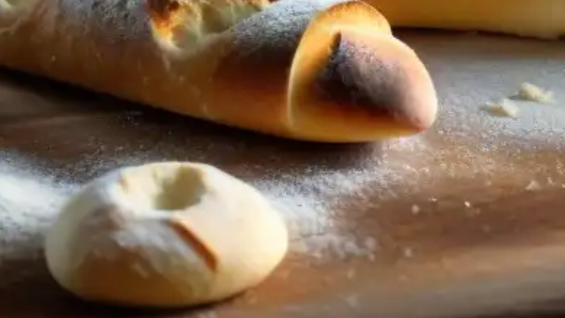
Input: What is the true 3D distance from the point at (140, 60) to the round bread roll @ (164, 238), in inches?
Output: 6.0 inches
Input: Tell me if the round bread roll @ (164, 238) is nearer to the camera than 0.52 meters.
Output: no
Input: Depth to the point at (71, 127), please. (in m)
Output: 1.189 meters
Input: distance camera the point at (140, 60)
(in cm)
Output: 118.5 centimeters
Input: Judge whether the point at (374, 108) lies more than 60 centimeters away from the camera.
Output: yes
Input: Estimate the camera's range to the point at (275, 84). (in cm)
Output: 115.1 centimeters
